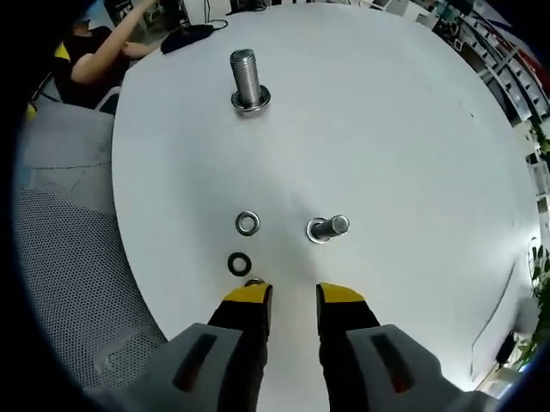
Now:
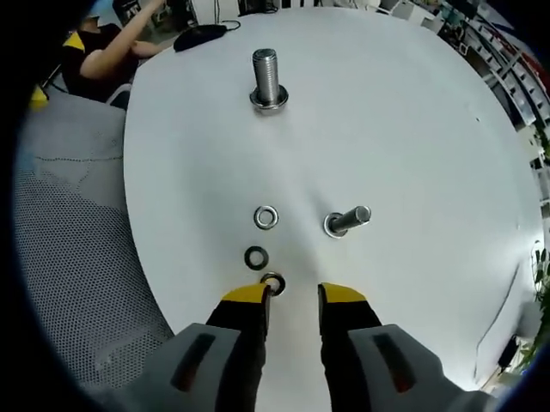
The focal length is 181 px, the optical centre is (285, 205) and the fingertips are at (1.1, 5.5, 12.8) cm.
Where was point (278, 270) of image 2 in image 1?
[261, 276]
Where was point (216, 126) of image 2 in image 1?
[199, 130]
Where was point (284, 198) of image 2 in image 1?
[267, 203]
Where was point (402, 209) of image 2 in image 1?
[392, 209]
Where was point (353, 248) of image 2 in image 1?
[339, 252]
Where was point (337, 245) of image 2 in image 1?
[321, 250]
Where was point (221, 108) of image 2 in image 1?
[203, 111]
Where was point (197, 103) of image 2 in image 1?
[180, 106]
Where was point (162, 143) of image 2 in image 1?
[149, 148]
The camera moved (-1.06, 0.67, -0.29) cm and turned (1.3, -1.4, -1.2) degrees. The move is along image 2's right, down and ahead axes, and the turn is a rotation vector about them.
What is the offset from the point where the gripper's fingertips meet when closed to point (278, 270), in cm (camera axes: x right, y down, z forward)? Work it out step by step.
Same point in image 1: (261, 276)
Lens distortion: too large to triangulate
Depth ≈ 13.2 cm
Right of the camera ≈ -0.5 cm
Down from the camera ≈ 5.0 cm
Offset = (right, down, depth) − fingertips = (-0.5, 5.0, 13.2) − (1.1, 5.5, 12.8) = (-1.6, -0.5, 0.4) cm
If I closed now, would that point be between the fingertips? yes
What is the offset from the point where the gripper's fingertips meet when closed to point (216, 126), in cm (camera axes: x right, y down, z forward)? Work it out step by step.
Same point in image 1: (199, 130)
Lens distortion: too large to triangulate
Depth ≈ 16.0 cm
Right of the camera ≈ -6.9 cm
Down from the camera ≈ -8.0 cm
Offset = (right, down, depth) − fingertips = (-6.9, -8.0, 16.0) − (1.1, 5.5, 12.8) = (-8.0, -13.5, 3.2) cm
If I closed now, would that point be between the fingertips? no
